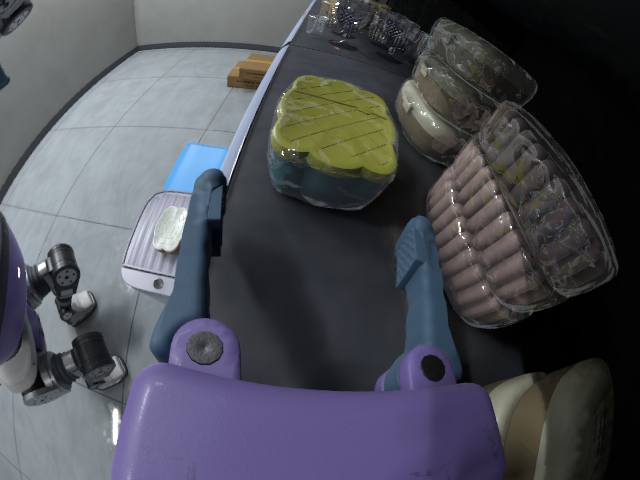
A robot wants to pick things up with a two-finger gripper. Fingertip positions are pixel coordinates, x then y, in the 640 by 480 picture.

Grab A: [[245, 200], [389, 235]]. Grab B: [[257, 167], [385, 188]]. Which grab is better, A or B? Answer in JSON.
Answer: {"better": "B", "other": "slips"}

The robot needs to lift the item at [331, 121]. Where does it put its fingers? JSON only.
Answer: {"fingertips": [[262, 149], [384, 186]]}

